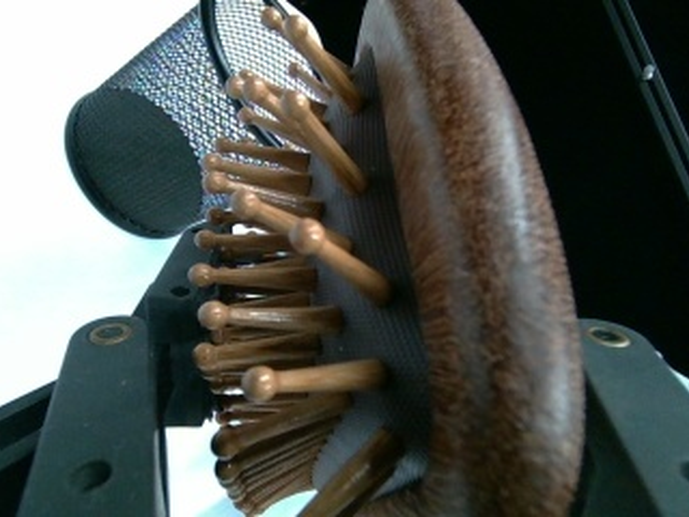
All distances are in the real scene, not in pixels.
**Question:** How far are the spot at 334,203 and the spot at 659,31 from each other?
**Answer:** About 115.6 centimetres, straight-line.

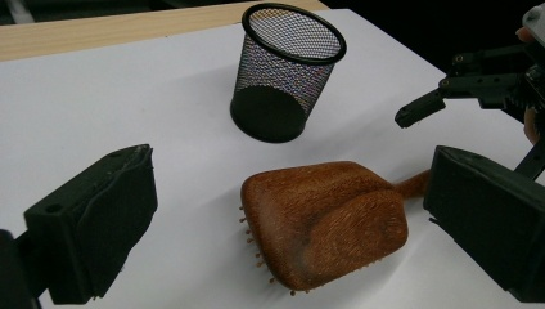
**Question:** How far are the spot at 264,240 and the hairbrush seen at 328,223 from each other?
**Answer:** About 4.5 centimetres, straight-line.

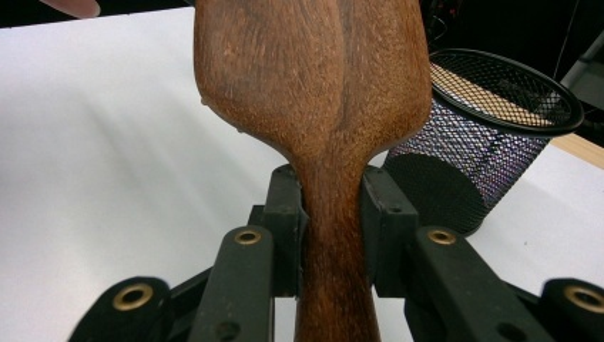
**Question:** How far are the spot at 396,248 and the wooden hairbrush seen at 335,235 from each other?
**Answer:** About 1.4 centimetres, straight-line.

